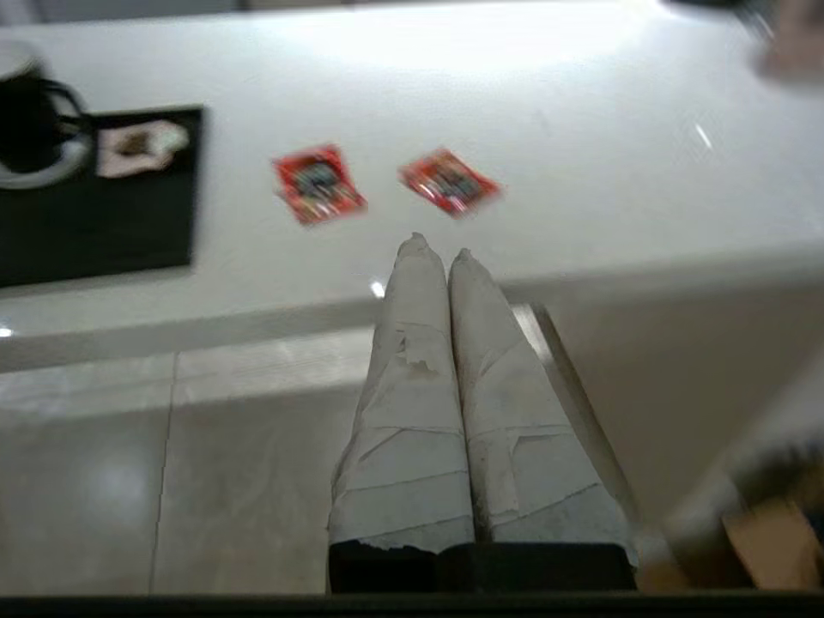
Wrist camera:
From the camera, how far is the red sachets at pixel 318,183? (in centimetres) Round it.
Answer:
52 cm
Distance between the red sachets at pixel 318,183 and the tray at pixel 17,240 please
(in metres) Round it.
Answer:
0.26 m
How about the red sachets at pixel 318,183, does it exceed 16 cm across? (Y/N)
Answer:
N
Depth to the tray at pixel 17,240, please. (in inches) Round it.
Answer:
19 in
